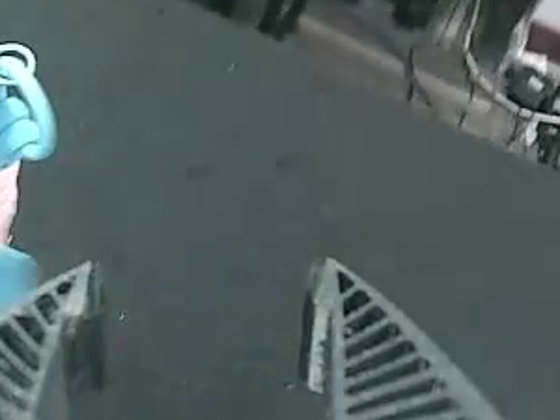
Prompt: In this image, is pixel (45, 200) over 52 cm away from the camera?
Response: no

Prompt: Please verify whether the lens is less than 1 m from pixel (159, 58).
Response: yes

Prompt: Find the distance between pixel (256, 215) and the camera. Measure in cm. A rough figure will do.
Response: Looks like 41 cm.

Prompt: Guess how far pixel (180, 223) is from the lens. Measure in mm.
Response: 398 mm, roughly.

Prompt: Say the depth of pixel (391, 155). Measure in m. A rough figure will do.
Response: That's 0.46 m.

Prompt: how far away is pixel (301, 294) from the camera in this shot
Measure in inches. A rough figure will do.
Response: Estimated at 16 in.

